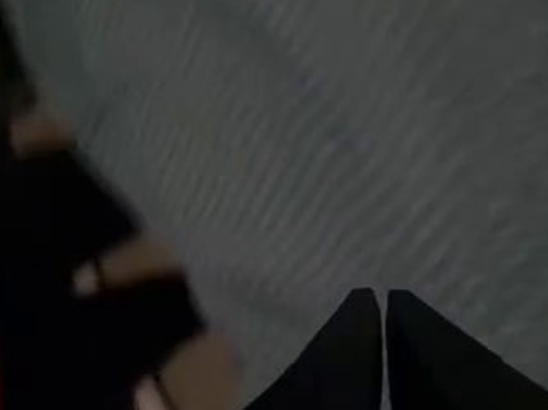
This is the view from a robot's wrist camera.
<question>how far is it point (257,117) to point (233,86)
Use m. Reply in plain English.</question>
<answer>~0.018 m</answer>
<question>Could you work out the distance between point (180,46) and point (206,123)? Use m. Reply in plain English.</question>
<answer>That's roughly 0.037 m.</answer>
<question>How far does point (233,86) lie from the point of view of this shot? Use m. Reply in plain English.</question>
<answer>That's 0.236 m.</answer>
